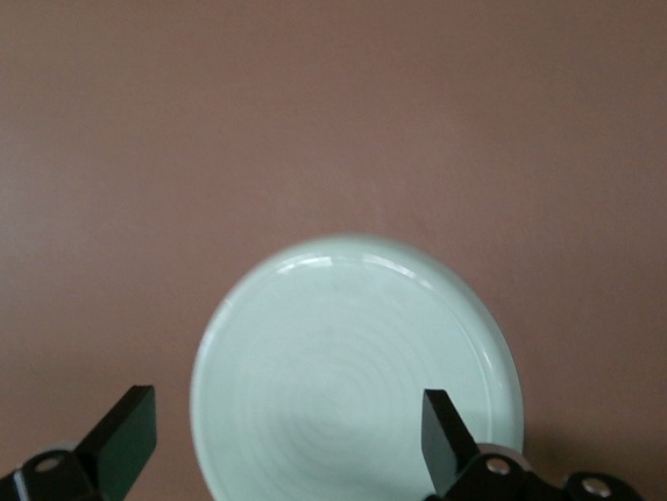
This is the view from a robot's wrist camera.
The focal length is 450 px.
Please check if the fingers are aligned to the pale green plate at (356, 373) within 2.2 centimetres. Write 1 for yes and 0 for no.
0
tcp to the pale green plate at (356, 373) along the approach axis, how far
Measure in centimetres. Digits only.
6.7
